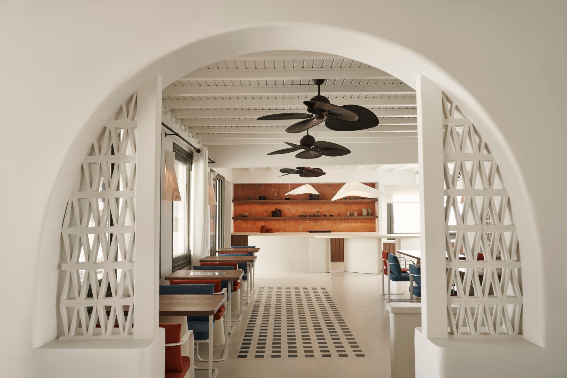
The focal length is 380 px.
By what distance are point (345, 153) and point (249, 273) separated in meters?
3.64

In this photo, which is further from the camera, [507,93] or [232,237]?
[232,237]

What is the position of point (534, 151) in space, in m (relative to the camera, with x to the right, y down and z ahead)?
(1.39, -0.21, 2.13)

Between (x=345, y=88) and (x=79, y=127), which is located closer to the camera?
(x=79, y=127)

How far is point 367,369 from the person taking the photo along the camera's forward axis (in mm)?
3732

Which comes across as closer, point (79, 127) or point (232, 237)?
point (79, 127)

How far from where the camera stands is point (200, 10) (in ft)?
7.02

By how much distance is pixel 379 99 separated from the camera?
199 inches

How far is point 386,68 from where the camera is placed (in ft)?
8.00

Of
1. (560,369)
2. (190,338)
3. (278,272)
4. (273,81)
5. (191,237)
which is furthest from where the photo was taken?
(278,272)

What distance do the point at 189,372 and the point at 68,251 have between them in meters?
1.34

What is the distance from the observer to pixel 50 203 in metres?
2.08

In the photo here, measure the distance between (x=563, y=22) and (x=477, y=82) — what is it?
622 millimetres

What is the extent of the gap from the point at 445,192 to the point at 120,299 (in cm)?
199

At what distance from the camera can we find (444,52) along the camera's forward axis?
7.09ft

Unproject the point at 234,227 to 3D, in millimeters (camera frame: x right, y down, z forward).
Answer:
(-1601, 1250, 12516)

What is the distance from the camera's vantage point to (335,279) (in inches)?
357

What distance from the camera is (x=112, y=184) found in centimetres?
225

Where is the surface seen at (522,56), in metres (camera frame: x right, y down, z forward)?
(1.35, -0.75, 2.18)

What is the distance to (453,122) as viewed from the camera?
2.32 metres

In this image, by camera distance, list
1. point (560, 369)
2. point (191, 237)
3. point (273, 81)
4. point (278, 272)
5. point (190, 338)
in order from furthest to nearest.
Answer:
point (278, 272) > point (191, 237) > point (273, 81) > point (190, 338) > point (560, 369)

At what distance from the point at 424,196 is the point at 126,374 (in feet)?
6.30

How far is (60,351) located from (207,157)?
5.35 meters
